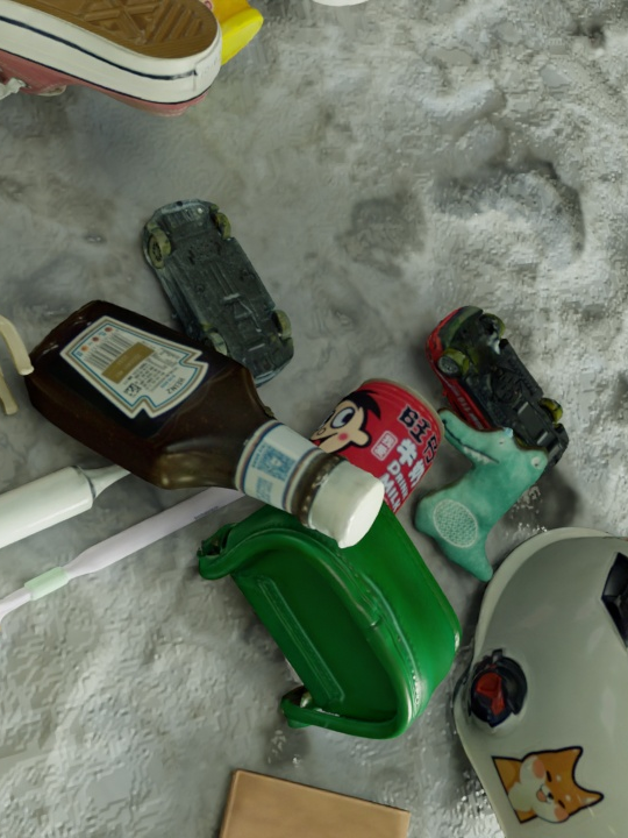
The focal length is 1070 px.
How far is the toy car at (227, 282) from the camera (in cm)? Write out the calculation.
Endpoints: (163, 206), (269, 381)
Real size: about 12.0 cm
Size in pixels = sqrt((269 - 163)^2 + (381 - 206)^2) = 205 px
Depth = focal length * real size / size in pixels = 1070 * 12.0 / 205 = 62.6 cm
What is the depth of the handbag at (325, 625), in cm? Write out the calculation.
Endpoints: (261, 507), (398, 736)
Real size: about 14.2 cm
Size in pixels = sqrt((398 - 261)^2 + (736 - 507)^2) = 267 px
Depth = focal length * real size / size in pixels = 1070 * 14.2 / 267 = 56.9 cm
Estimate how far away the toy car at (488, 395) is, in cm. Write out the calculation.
Endpoints: (450, 312), (555, 465)
Real size: about 11.9 cm
Size in pixels = sqrt((555 - 450)^2 + (465 - 312)^2) = 186 px
Depth = focal length * real size / size in pixels = 1070 * 11.9 / 186 = 68.5 cm
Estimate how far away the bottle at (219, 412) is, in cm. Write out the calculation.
Endpoints: (37, 344), (378, 515)
Real size: about 19.3 cm
Size in pixels = sqrt((378 - 37)^2 + (515 - 344)^2) = 381 px
Depth = focal length * real size / size in pixels = 1070 * 19.3 / 381 = 54.2 cm
